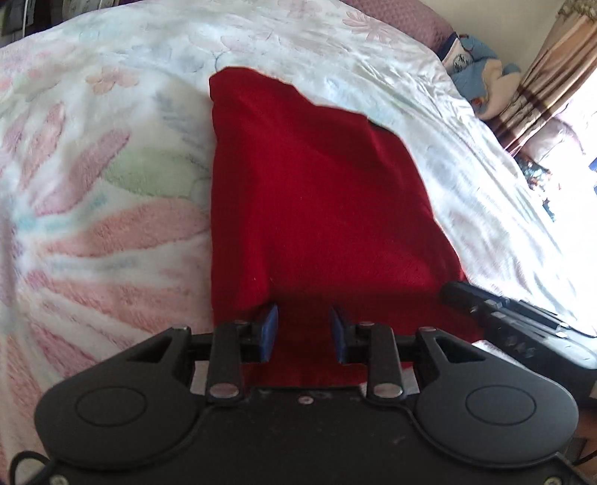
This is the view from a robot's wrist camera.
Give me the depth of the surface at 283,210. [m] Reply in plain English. The distance between the lens and the surface at 283,210 is 0.204 m.
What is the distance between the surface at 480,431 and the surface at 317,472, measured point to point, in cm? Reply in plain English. The surface at 480,431 and the surface at 317,472 are 3.6 cm apart.
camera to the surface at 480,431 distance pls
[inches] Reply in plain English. The distance between the lens and the surface at 480,431 is 1.6 in.
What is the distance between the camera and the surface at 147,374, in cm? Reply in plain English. The surface at 147,374 lies at roughly 5.9 cm from the camera.
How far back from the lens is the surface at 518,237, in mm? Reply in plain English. The depth of the surface at 518,237 is 460 mm.
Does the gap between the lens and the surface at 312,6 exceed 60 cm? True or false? true
